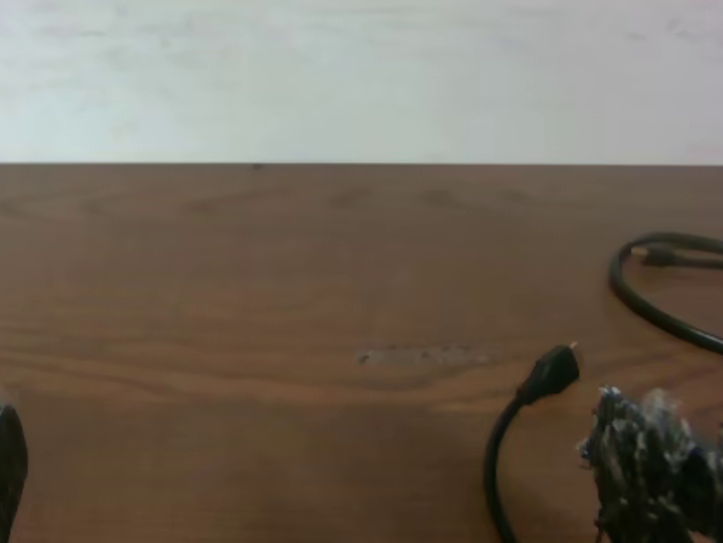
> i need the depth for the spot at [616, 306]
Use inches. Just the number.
16
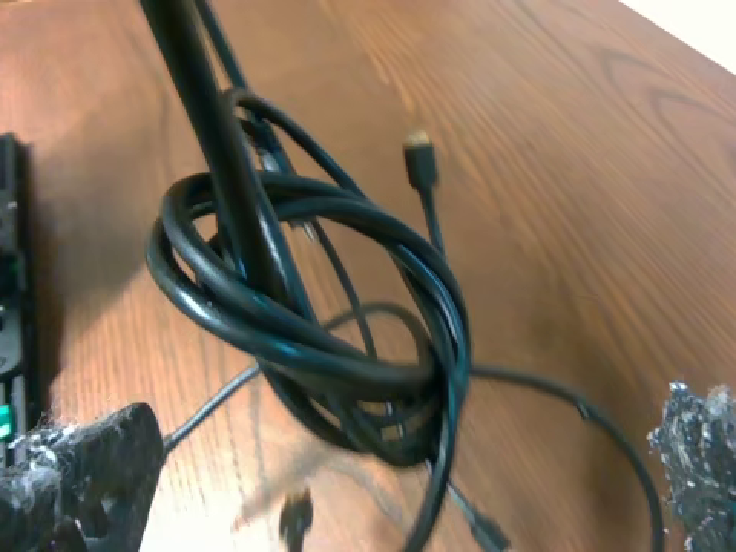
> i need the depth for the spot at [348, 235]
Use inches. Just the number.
17
